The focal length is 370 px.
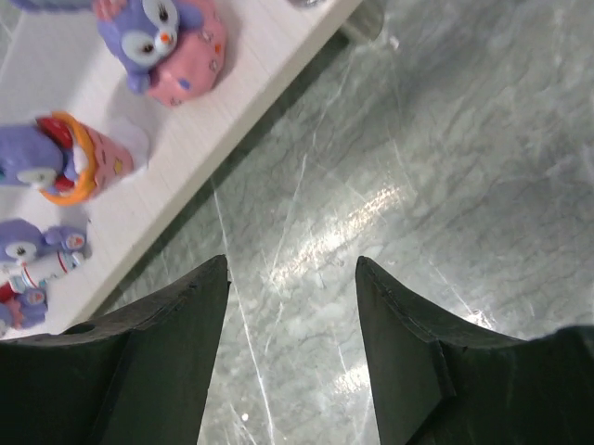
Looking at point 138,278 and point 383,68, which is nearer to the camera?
point 383,68

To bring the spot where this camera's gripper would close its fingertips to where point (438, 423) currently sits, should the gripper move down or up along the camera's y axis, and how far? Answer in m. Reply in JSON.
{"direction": "down", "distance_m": 0.017}

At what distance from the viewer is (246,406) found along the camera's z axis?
11.45 inches

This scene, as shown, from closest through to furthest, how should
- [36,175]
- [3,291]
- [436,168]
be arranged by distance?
[36,175] < [436,168] < [3,291]

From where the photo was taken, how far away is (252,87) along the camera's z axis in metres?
0.176

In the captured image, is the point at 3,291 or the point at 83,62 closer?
the point at 83,62

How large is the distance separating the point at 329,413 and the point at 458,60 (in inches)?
9.28

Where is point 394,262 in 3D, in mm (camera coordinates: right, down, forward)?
(54, 25, 218)

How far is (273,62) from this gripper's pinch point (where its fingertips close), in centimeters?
9.5

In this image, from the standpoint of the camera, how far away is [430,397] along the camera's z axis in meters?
0.060

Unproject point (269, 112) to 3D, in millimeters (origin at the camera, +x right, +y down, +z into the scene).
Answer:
(-24, -74, 248)

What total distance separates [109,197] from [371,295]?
0.200m

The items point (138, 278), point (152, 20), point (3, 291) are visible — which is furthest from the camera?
point (138, 278)

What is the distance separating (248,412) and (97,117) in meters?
0.245

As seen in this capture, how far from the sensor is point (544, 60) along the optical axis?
0.171 metres

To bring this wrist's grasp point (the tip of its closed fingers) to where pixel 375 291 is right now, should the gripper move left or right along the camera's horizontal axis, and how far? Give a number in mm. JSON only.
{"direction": "right", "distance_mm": 26}

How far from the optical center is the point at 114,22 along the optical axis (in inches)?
5.47

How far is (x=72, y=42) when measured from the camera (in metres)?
0.241

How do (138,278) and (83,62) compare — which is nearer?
(83,62)

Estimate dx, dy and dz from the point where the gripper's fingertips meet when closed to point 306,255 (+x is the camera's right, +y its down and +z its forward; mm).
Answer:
(7, 5, 98)

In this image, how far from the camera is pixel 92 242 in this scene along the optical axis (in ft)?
0.841

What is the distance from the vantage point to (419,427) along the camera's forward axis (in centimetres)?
7.1

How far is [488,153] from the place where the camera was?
0.187 m

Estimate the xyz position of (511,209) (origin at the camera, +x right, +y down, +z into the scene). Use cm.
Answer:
(10.6, -0.6, 18.5)

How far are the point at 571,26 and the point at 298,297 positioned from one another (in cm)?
21.0

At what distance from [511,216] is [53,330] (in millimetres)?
347

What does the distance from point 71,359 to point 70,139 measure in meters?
0.159
